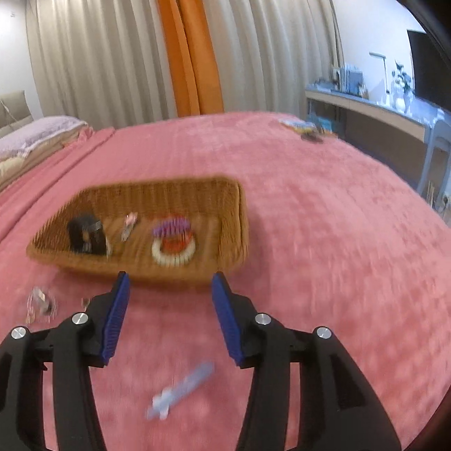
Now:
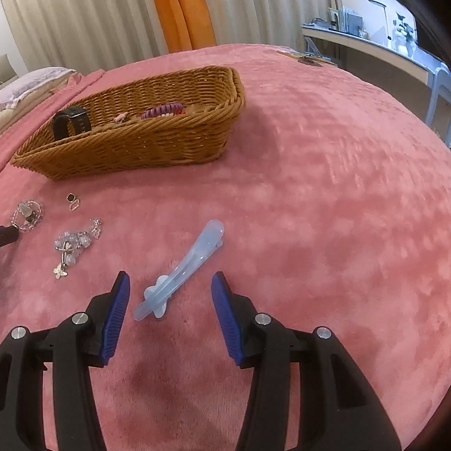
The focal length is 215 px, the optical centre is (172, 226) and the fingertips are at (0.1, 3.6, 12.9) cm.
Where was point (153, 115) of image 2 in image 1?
[162, 234]
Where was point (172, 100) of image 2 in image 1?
[180, 207]
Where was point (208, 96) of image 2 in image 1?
[214, 209]
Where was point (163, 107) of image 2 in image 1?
[172, 223]
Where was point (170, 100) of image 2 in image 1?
[179, 207]
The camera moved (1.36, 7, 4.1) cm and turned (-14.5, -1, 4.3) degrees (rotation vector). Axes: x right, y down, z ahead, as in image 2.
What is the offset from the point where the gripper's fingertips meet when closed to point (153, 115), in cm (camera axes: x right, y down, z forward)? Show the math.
In image 1: (162, 234)
Lens distortion: too large to triangulate
Depth by eye ≈ 22.0 cm
Right of the camera ≈ -2.2 cm
Down from the camera ≈ -12.6 cm
From the fingertips = (right, down, depth) - fingertips = (-2.2, -12.6, 22.0) - (0.1, 3.6, 12.9) = (-2.3, -16.2, 9.1) cm
Between the fingers? no
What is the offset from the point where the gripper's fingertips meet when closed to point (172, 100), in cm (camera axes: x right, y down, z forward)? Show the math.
In image 1: (180, 207)
Lens distortion: too large to triangulate
Depth by eye ≈ 27.4 cm
Right of the camera ≈ 0.1 cm
Down from the camera ≈ -18.2 cm
From the fingertips = (right, down, depth) - fingertips = (0.1, -18.2, 27.4) - (0.1, 3.6, 12.9) = (0.0, -21.8, 14.5) cm
Between the fingers? no
